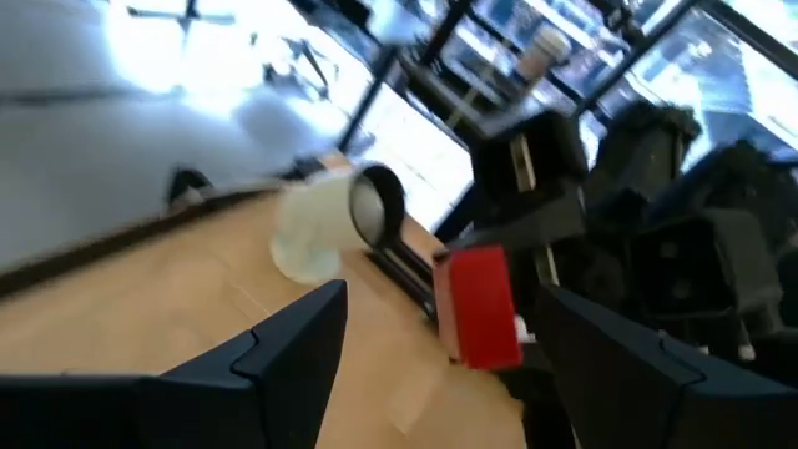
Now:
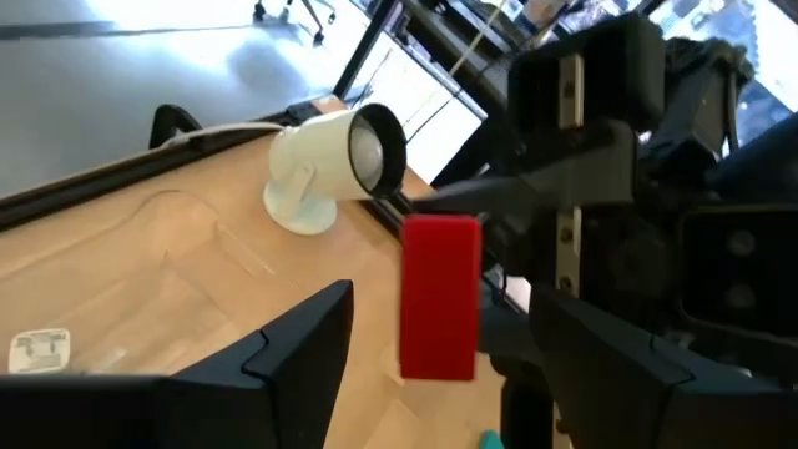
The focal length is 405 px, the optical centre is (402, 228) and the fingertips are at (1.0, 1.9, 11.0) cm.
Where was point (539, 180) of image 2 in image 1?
[516, 228]
